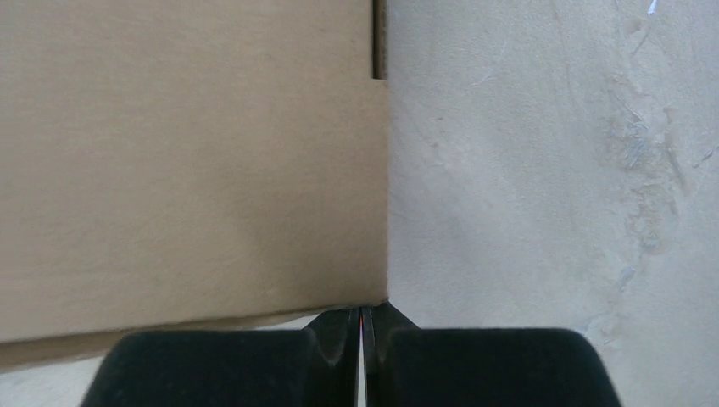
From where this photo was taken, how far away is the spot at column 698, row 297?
around 0.223 m

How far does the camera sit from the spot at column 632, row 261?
around 0.206 m

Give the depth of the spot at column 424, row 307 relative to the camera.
around 0.183 m

